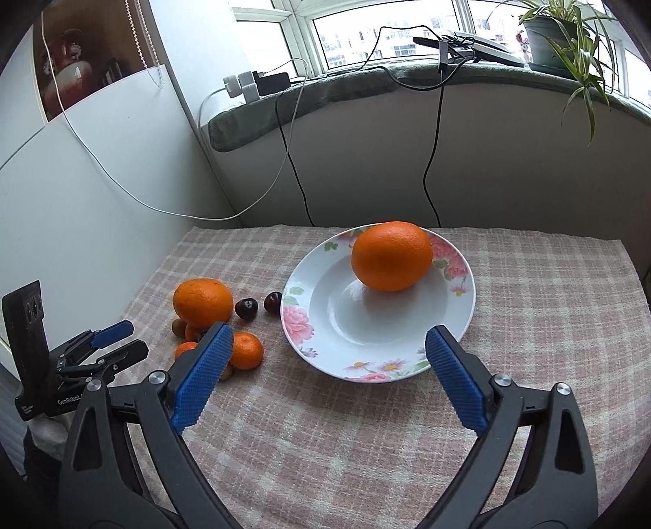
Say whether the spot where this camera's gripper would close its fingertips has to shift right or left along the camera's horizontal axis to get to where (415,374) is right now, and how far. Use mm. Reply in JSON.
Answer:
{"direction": "right", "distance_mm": 60}

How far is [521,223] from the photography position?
348mm

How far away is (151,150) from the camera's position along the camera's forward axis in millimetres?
392

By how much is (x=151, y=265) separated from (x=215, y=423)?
0.380 meters

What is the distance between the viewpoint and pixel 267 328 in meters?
0.259

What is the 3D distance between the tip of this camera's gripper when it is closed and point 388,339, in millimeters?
100

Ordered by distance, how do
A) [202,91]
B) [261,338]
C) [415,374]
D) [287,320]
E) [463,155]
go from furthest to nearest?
1. [202,91]
2. [463,155]
3. [261,338]
4. [287,320]
5. [415,374]

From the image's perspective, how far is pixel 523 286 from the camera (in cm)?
19.9

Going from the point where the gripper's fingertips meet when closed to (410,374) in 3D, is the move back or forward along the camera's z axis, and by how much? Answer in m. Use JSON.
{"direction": "forward", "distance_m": 0.023}

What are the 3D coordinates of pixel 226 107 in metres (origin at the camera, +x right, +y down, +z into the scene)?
(-0.258, -0.382, 0.518)

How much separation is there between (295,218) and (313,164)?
0.476 ft

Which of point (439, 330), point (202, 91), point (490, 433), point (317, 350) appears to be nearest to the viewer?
point (490, 433)

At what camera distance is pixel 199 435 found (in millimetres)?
175

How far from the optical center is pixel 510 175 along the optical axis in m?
0.308

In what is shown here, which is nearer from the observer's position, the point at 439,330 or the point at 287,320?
the point at 439,330

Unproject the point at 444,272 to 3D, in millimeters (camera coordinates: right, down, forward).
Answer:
(111, 15, 221)

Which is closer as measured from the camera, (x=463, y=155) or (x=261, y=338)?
(x=261, y=338)

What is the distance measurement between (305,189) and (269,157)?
0.321 ft

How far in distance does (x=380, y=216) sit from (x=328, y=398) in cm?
34.6

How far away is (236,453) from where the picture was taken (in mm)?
158

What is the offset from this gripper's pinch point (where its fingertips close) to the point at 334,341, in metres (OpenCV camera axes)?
(0.005, 0.038, 0.084)

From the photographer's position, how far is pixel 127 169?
0.349 meters

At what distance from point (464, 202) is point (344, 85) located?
274mm

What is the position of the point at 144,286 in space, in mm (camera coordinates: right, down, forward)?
(-362, 58, 396)

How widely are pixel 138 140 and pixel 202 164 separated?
0.185 metres

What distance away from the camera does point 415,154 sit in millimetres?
356

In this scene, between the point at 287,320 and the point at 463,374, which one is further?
the point at 287,320
